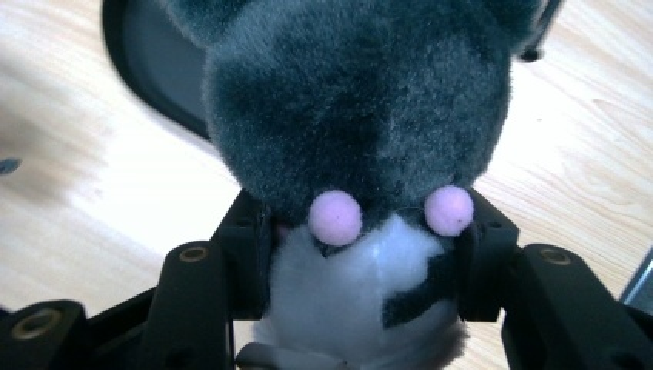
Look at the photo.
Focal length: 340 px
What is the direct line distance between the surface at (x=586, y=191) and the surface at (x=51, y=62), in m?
0.493
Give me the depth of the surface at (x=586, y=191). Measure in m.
0.307
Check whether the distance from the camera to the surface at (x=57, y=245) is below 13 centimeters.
Nope
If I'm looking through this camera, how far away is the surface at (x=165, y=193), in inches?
11.8
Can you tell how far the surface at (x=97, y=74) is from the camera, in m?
0.291
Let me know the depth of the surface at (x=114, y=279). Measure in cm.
30.8
